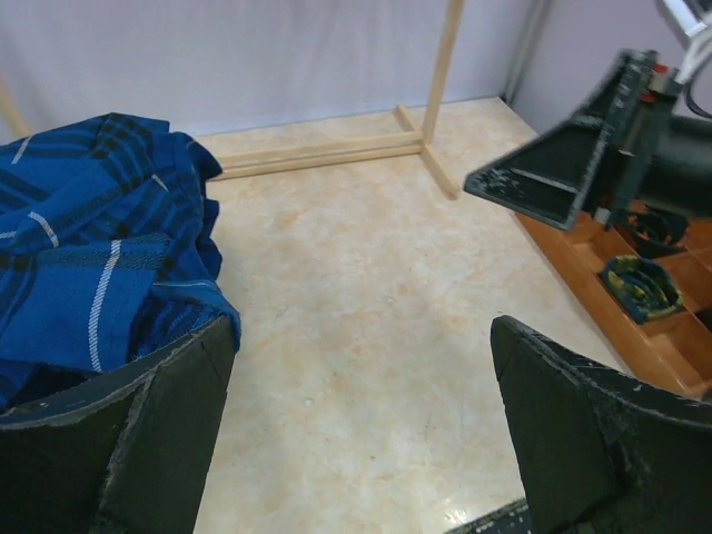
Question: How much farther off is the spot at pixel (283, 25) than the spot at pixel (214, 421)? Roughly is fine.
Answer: 60cm

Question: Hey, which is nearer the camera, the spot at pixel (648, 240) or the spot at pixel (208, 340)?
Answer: The spot at pixel (208, 340)

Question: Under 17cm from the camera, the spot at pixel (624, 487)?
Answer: Yes

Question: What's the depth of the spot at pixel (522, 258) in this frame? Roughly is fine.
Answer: 64cm

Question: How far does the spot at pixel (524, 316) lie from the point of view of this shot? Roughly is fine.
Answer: 57cm

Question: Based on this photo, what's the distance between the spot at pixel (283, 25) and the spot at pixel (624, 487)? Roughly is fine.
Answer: 81cm

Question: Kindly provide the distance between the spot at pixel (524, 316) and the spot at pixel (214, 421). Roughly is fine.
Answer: 52cm

